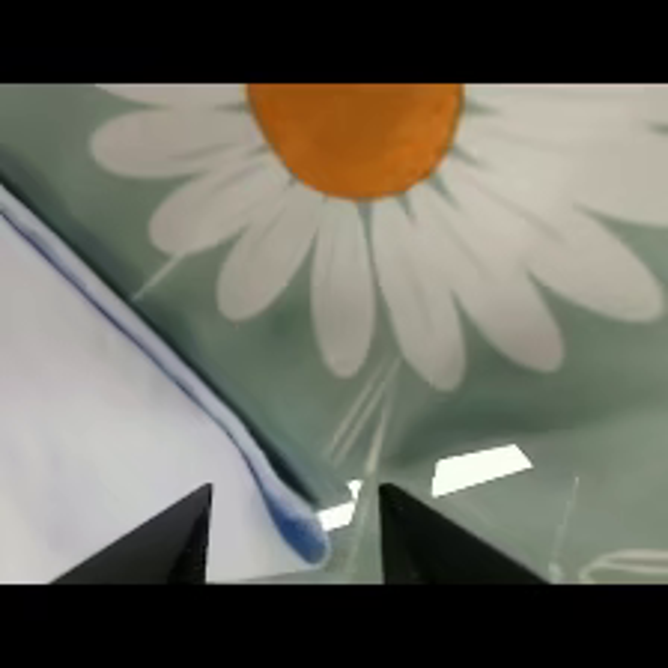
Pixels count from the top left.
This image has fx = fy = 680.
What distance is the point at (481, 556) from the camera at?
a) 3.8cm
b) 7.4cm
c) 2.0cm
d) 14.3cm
d)
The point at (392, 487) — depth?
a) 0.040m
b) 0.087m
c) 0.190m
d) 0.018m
c)
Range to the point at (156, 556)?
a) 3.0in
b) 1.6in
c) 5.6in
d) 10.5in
c)
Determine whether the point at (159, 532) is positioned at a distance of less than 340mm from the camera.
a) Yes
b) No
a)
